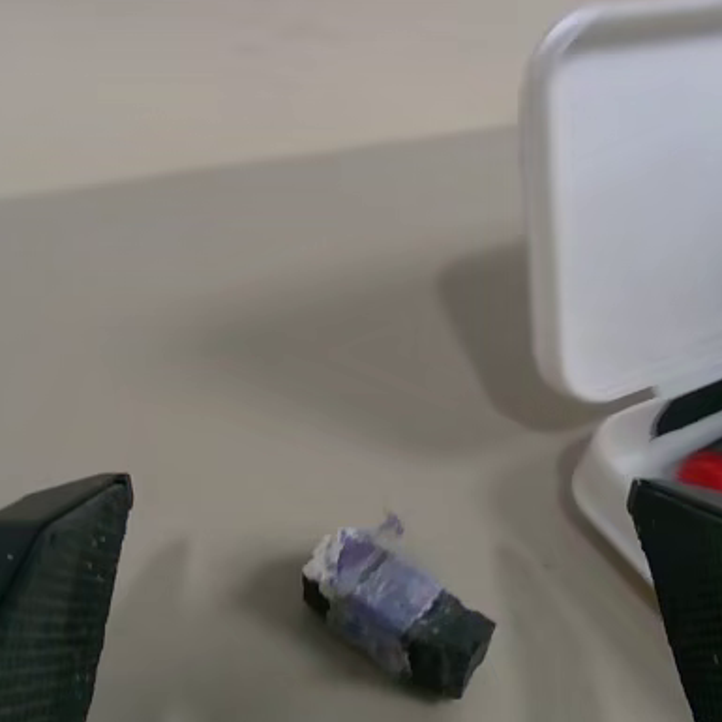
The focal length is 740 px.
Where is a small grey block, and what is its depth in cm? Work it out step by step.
Pixel: (396, 612)
Endpoints: (330, 536), (467, 685)
Span in the image = √((467 - 330)² + (685 - 536)²) = 202 px
Physical span ≈ 3.7 cm
Depth = focal length × physical span / span in the image = 740 × 3.7 / 202 = 13.6 cm
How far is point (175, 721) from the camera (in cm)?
12.6
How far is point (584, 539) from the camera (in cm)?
16.2
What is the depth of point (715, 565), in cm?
8.2
